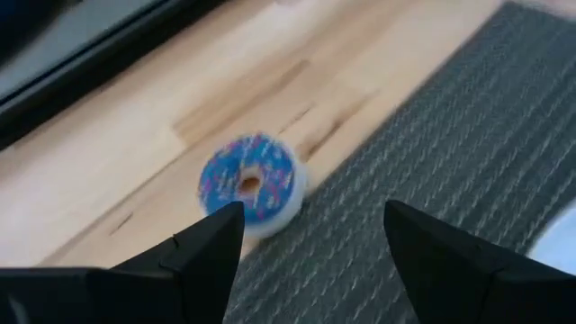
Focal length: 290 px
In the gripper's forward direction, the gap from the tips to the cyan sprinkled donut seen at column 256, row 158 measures 2.9cm.
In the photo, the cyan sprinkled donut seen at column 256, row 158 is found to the left of the gripper.
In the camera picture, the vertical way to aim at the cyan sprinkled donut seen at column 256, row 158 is up.
